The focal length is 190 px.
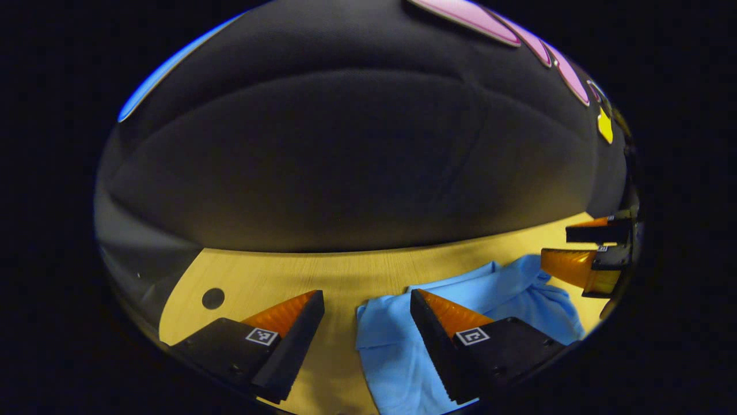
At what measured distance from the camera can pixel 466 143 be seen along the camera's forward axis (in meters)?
0.140

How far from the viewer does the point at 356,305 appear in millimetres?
219

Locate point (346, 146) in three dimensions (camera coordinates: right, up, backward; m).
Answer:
(-0.021, 0.058, -0.138)

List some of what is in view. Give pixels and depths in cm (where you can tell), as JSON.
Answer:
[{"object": "light blue shirt", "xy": [391, 337]}, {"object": "wooden table", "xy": [276, 276], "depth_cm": 25.4}]

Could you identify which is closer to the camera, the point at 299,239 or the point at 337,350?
the point at 337,350

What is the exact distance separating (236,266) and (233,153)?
0.850 ft

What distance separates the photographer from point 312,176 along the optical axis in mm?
158

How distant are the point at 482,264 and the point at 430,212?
15.8 centimetres

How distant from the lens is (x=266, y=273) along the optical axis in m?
0.259

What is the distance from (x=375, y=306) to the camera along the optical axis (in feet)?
0.685

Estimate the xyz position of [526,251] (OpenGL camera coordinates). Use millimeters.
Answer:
(294, -86, -255)

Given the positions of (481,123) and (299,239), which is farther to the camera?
(299,239)

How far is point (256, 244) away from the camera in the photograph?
0.262m

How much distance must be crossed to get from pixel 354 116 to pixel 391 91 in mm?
34

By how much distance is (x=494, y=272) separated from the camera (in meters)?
0.230

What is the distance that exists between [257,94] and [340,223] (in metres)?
0.180

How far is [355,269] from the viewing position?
0.889ft

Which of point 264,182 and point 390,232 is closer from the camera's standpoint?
point 264,182
